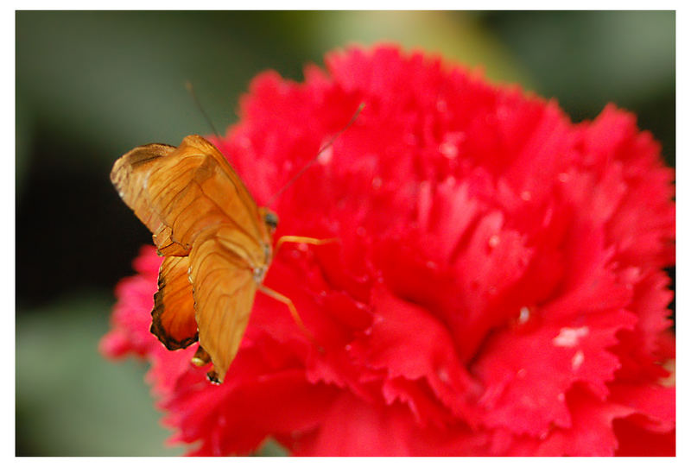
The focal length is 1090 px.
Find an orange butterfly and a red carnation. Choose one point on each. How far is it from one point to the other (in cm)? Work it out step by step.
Orange butterfly: at (200, 246), depth ≈ 14.0 cm
Red carnation: at (435, 275), depth ≈ 15.6 cm
Difference across the image ≈ 3.2 cm
Depth difference = 15.6 − 14.0 = 1.6 cm
Total distance = √(difference across the image² + depth difference²) = √(3.2² + 1.6²) = 3.6 cm
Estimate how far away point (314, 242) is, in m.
0.156
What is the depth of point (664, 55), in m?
0.215
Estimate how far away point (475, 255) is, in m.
0.158
